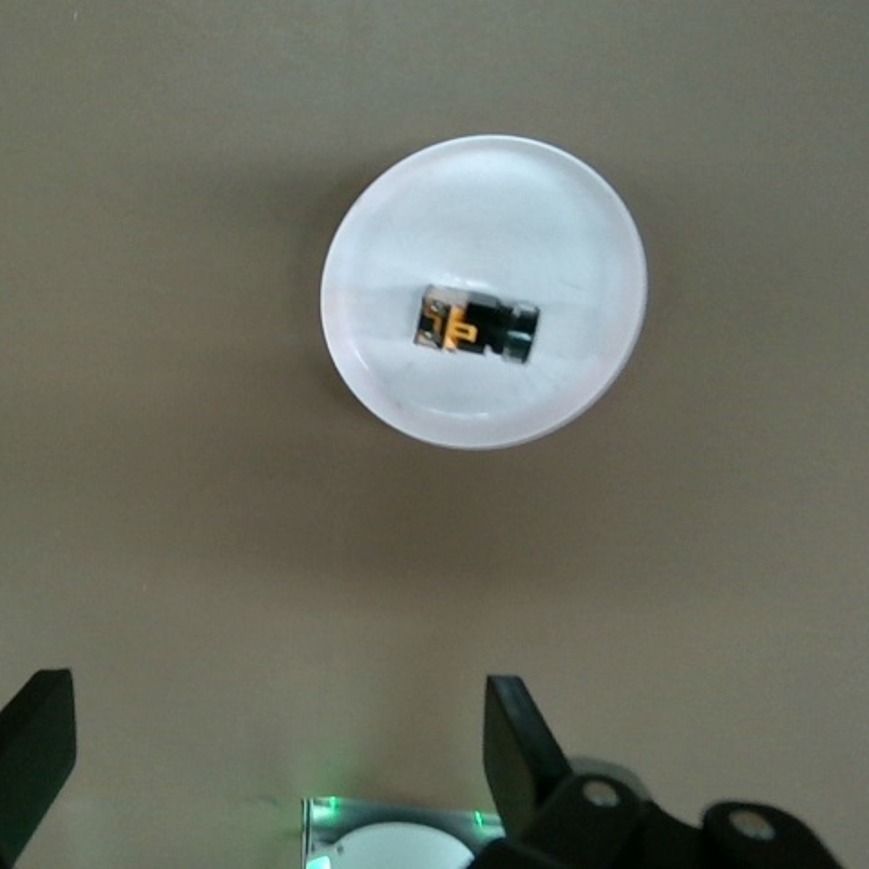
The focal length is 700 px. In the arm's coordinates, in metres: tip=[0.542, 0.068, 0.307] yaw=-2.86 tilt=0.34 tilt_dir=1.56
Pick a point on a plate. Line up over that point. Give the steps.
Plate: at (580, 370)
Spot straight below the gripper: (356, 329)
Gap right in the picture: about 0.137 m
Gap up in the picture: about -0.022 m
Picture right, in the arm's axes = (cos(yaw), sin(yaw)) = (cos(-2.86), sin(-2.86)) = (-0.961, -0.278)
Picture up, in the arm's axes = (-sin(yaw), cos(yaw)) = (0.278, -0.961)
Move = gap right * picture right + gap up * picture up = 0.137 * (-0.961, -0.278) + (-0.022) * (0.278, -0.961) = (-0.138, -0.017) m
Target = tip + move = (0.542, 0.068) + (-0.138, -0.017) = (0.404, 0.051) m
Distance to move = sqrt((-0.138)^2 + (-0.017)^2) = 0.139 m
Lined up before the move (within 0.02 m)? 0.139 >= 0.02, so no
